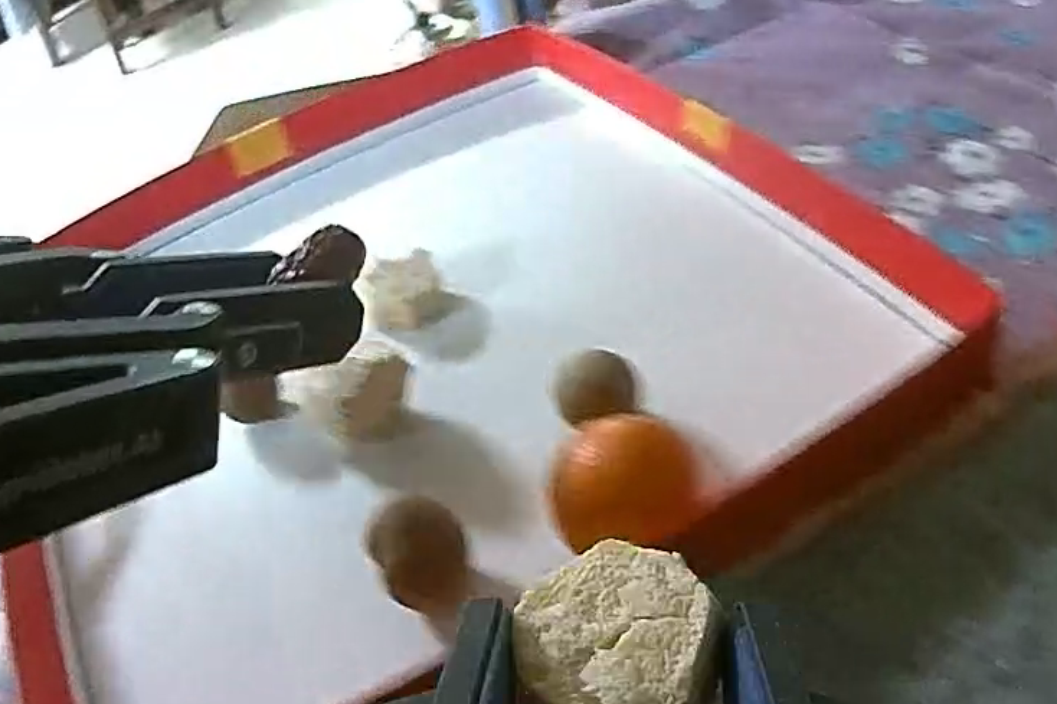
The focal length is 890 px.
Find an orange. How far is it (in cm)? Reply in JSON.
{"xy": [622, 475], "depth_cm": 18.9}
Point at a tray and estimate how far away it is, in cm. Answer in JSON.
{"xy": [206, 644], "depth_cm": 20.2}
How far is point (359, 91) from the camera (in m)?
0.354
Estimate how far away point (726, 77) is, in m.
0.380
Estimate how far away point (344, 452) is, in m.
0.240
